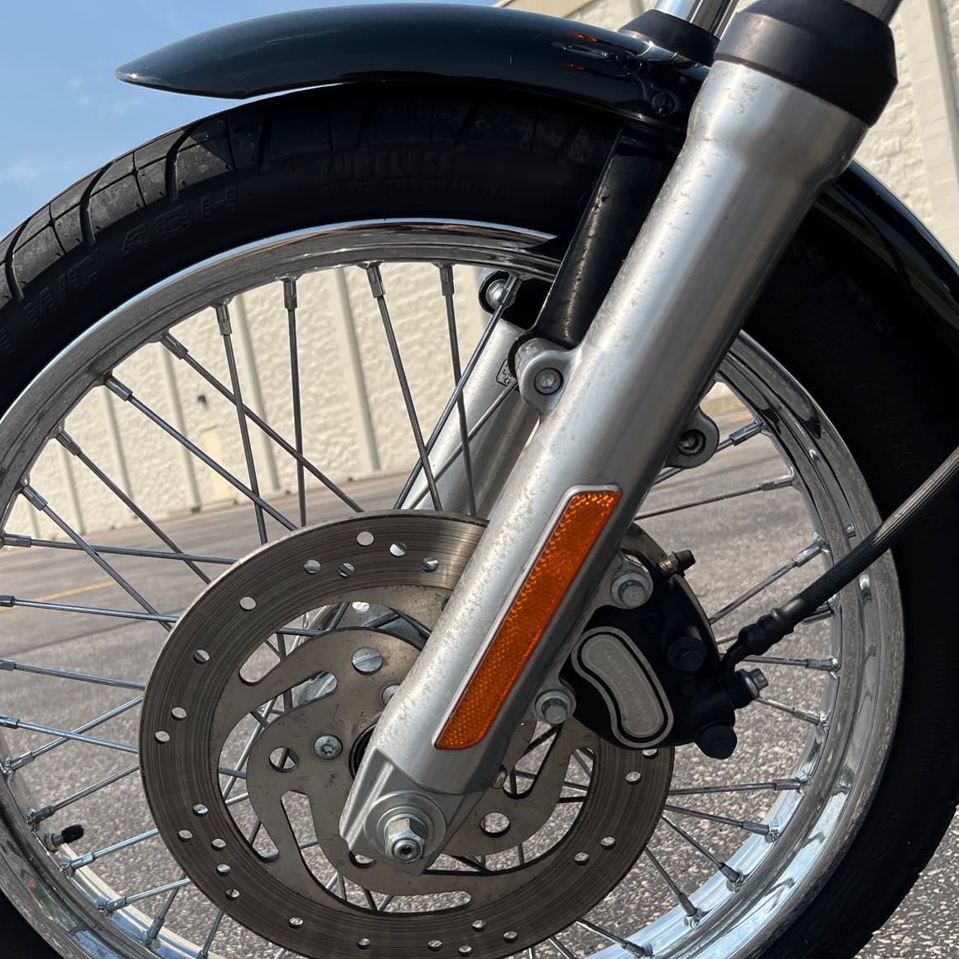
1. Calculate the distance from the black rubber tire seen at x=370, y=183 to the front fork tube seen at x=603, y=430. Answer in a sentence.
The segment joining the black rubber tire seen at x=370, y=183 and the front fork tube seen at x=603, y=430 has a length of 182 millimetres.
2. distance from camera to the brake rotor? Answer in a sentence.
From where the picture was taken, the brake rotor is about 981 millimetres away.
3. Checking: how far is the black rubber tire seen at x=370, y=183 from my camera right now? Answer in a sentence.
The camera is separated from the black rubber tire seen at x=370, y=183 by 937 millimetres.
4. Need depth of the front fork tube seen at x=603, y=430 from the camera. Answer in a sentence.
The front fork tube seen at x=603, y=430 appears at a camera distance of 892 millimetres.
5. How far does the camera sit from point x=689, y=367? Answer in a sentence.
Measured from the camera, point x=689, y=367 is 886 millimetres away.
6. How far does the camera sit from point x=248, y=593? Answer in a sentence.
The distance from the camera to point x=248, y=593 is 978 millimetres.
7. The brake rotor seen at x=340, y=713 is how far from point x=820, y=114? Reply in plain English.
Straight-line distance, point x=820, y=114 to the brake rotor seen at x=340, y=713: 395 millimetres.
8. Straight-line distance, point x=689, y=367 to point x=614, y=729? Answer in a sentence.
The direct distance between point x=689, y=367 and point x=614, y=729 works out to 203 millimetres.
